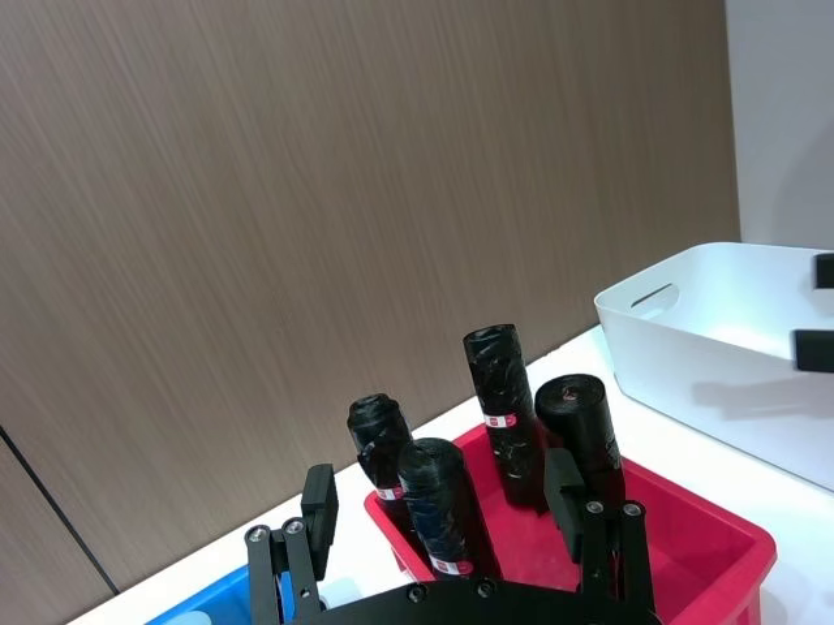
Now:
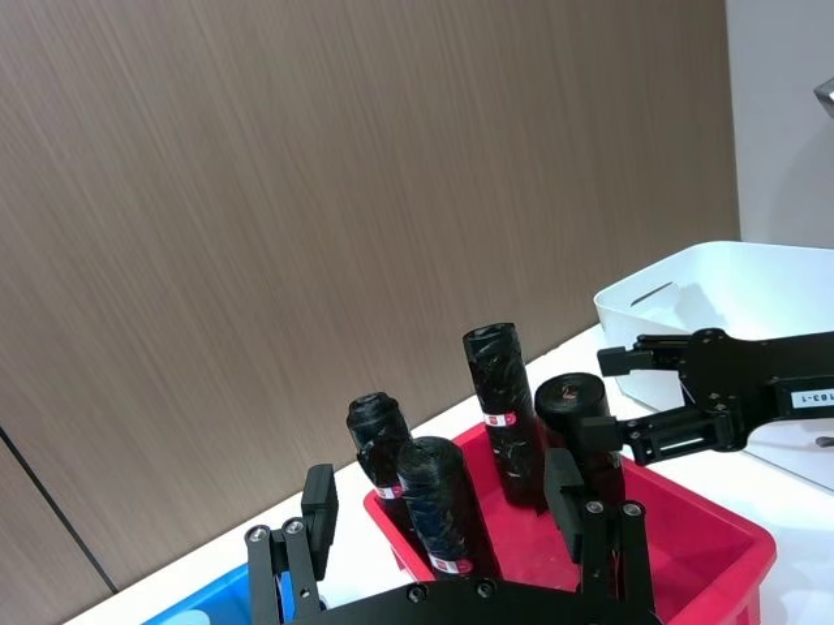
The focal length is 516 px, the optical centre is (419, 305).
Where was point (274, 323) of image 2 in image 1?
[275, 324]
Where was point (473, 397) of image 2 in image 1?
[474, 398]
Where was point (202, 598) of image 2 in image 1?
[203, 599]
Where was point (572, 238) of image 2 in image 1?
[573, 239]
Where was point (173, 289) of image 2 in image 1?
[174, 290]
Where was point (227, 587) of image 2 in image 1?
[228, 588]
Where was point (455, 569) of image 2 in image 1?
[456, 570]
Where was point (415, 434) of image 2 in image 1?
[415, 435]
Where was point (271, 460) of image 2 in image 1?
[272, 460]
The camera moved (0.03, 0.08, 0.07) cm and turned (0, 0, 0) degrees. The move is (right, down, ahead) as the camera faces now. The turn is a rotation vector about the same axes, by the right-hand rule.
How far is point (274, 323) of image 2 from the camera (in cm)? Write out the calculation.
In image 1: (275, 324)
Lens distortion: small
Corrected for the turn = (275, 324) rotated by (0, 0, 0) degrees = (275, 324)
Shift in x = 275 - 274 = 1 px, too small to triangulate
Depth by eye ≈ 54.0 cm
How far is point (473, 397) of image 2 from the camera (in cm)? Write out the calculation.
In image 1: (474, 398)
Lens distortion: small
Corrected for the turn = (474, 398) rotated by (0, 0, 0) degrees = (474, 398)
Shift in x = 474 - 473 = 1 px, too small to triangulate
Depth by eye ≈ 67.0 cm
